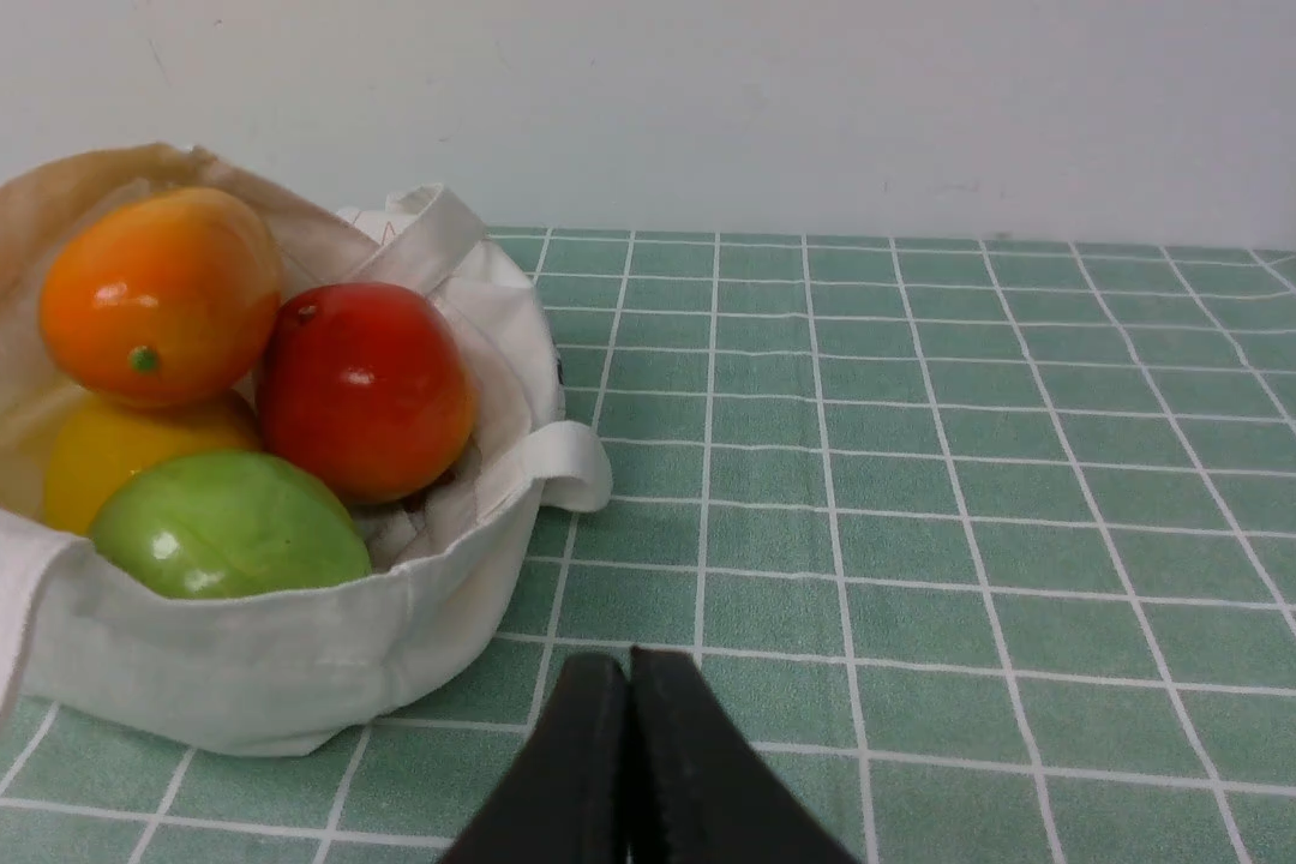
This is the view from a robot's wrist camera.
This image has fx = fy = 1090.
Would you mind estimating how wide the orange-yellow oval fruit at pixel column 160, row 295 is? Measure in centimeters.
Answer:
7.5 centimeters
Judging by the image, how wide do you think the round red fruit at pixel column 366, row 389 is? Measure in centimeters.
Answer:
7.4 centimeters
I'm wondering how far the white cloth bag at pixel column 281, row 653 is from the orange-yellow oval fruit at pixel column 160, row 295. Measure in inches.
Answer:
4.1 inches
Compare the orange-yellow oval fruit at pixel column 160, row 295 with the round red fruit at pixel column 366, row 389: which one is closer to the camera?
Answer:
the orange-yellow oval fruit
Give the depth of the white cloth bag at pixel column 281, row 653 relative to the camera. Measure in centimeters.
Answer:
26.0 centimeters
